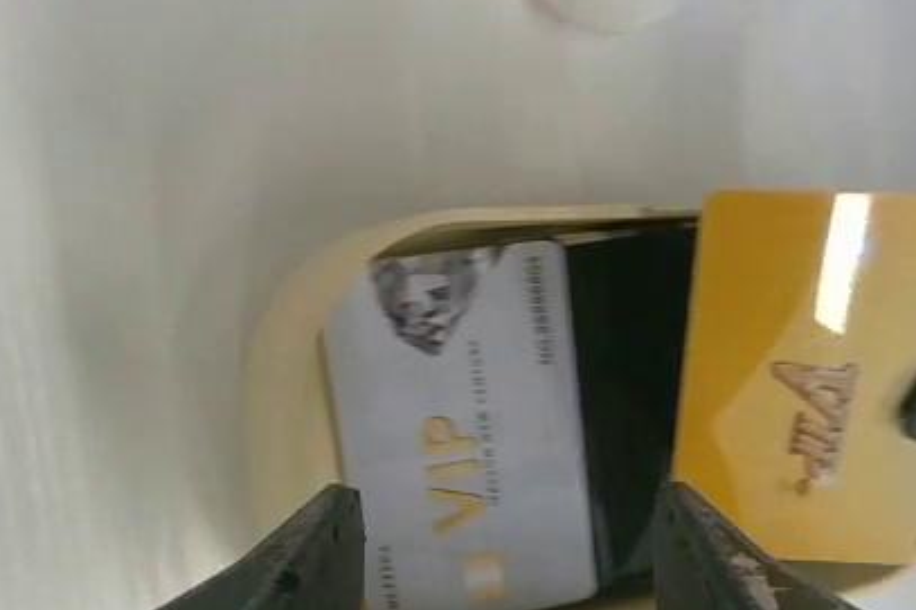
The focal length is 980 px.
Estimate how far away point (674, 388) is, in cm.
24.3
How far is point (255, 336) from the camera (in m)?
0.208
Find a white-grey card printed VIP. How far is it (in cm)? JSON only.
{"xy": [446, 332], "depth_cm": 21.4}
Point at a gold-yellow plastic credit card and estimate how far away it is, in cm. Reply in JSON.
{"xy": [845, 275], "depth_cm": 17.5}
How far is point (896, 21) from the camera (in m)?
0.304
